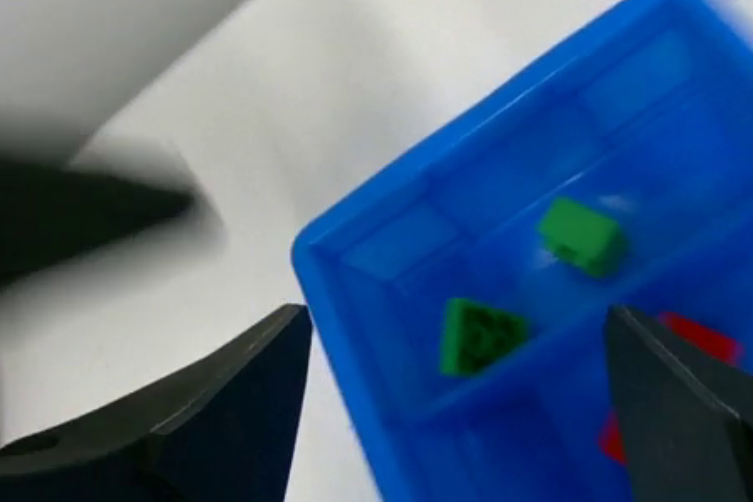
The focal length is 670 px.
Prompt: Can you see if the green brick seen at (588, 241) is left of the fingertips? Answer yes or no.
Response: no

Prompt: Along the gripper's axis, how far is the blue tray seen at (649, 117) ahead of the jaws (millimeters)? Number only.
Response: 172

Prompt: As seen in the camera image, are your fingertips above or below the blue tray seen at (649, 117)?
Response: below

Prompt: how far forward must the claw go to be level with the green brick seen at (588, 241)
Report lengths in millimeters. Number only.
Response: 105

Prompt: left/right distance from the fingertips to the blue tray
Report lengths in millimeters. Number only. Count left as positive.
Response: -94

